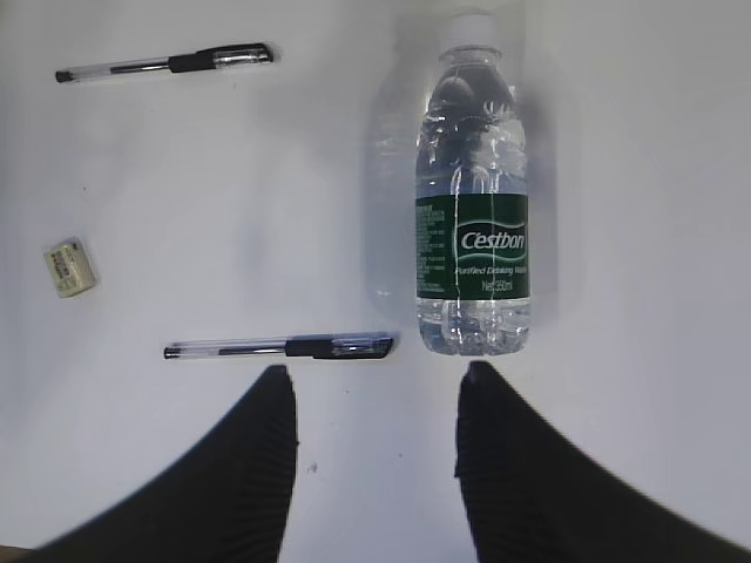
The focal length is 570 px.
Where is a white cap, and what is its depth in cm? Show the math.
Location: (471, 28)
Edge pixels: (445, 32), (498, 29)
Span in the image = sqrt((498 - 445)^2 + (32 - 29)^2) = 53 px
True span: about 2.7 cm
Distance = focal length * true span / span in the image = 570 * 2.7 / 53 = 29.0 cm
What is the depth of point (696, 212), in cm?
31.8
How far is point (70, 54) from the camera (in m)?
0.39
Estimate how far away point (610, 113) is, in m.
0.33
